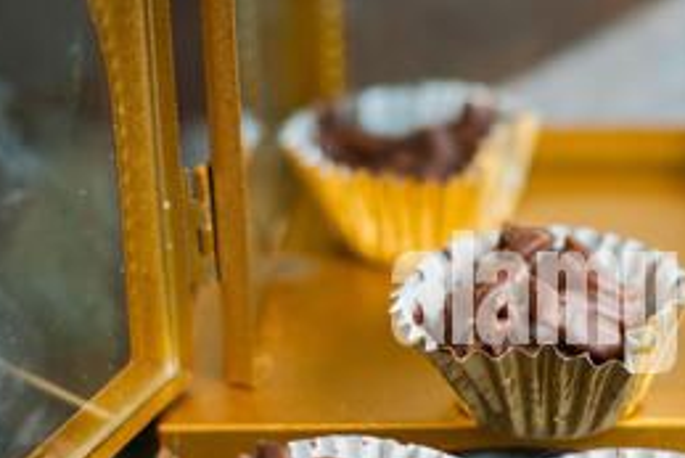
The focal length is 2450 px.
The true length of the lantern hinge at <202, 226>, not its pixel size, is 0.019 m.
